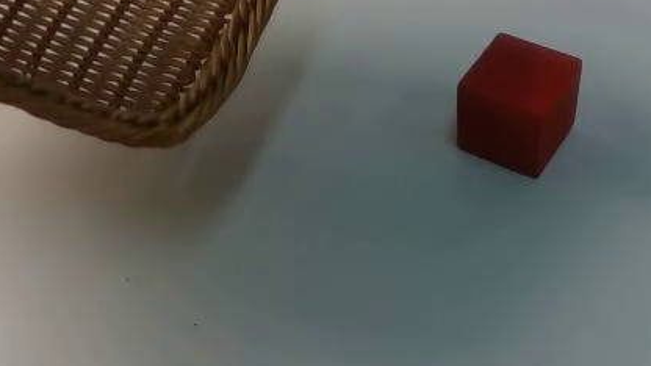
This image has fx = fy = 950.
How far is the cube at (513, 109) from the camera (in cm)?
49.8
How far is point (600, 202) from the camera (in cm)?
50.0
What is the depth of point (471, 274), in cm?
47.5
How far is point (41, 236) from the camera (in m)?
0.510
